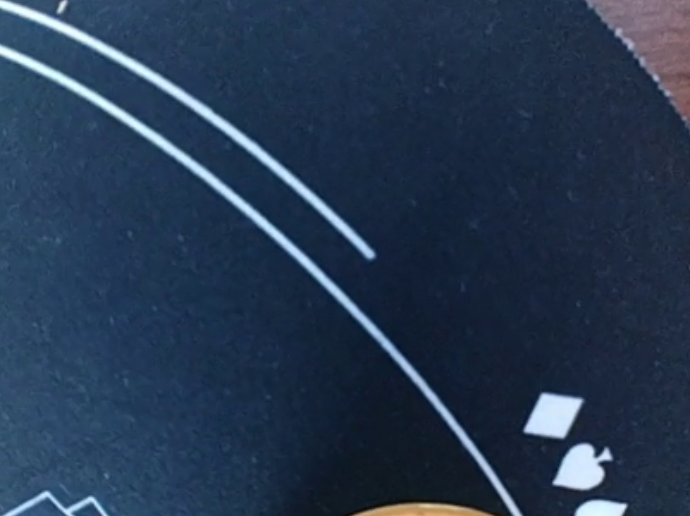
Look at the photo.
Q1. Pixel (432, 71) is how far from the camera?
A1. Around 0.07 meters.

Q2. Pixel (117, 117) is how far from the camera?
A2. Around 0.08 meters.

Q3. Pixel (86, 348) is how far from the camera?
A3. Around 0.08 meters.

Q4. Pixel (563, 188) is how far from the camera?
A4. Around 0.07 meters.

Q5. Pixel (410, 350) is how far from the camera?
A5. Around 0.08 meters.

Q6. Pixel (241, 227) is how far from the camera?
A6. Around 0.08 meters.

